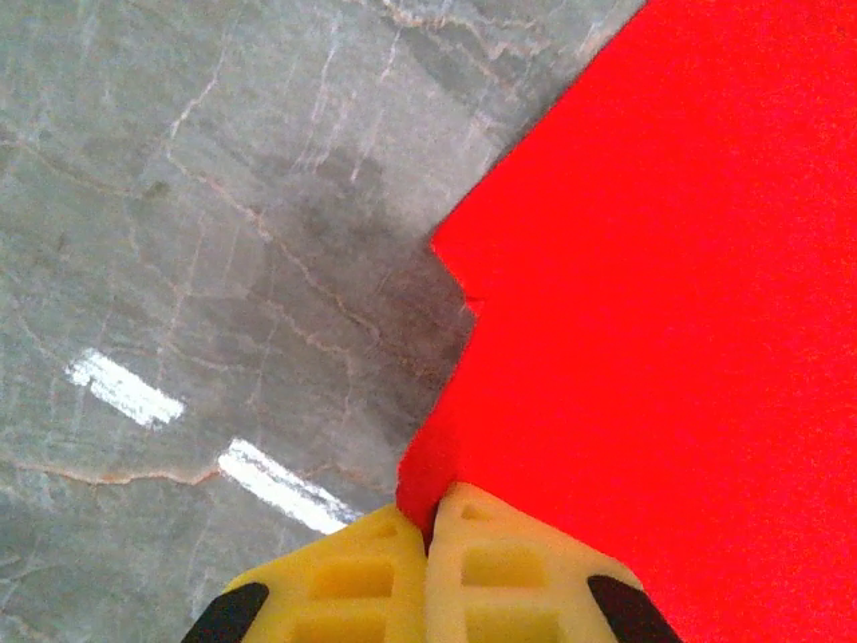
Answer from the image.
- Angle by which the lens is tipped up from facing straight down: 17°
